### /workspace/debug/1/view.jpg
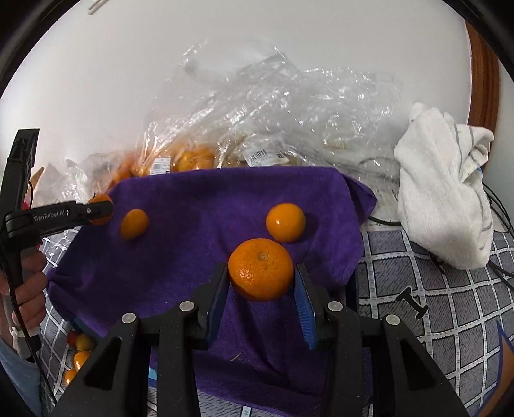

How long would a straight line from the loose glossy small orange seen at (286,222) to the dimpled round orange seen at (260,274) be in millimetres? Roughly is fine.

69

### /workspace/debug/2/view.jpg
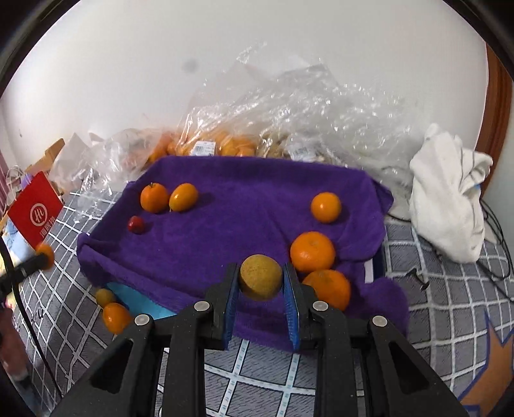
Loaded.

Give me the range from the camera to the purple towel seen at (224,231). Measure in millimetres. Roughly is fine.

220

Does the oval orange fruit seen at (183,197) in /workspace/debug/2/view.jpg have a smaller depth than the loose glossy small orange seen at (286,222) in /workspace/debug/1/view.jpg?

No

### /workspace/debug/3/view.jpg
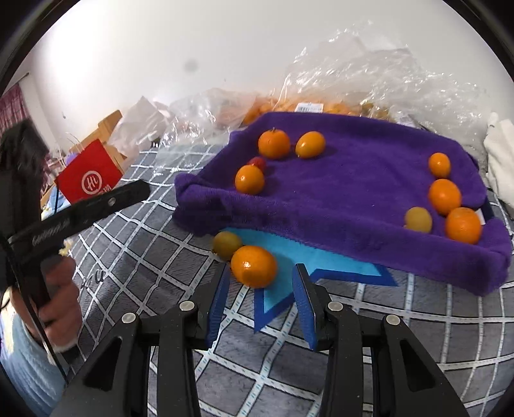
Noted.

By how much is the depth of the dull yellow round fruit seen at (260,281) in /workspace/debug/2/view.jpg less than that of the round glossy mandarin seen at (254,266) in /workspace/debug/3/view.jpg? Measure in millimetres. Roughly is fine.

30

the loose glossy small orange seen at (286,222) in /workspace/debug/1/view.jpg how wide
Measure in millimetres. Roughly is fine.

34

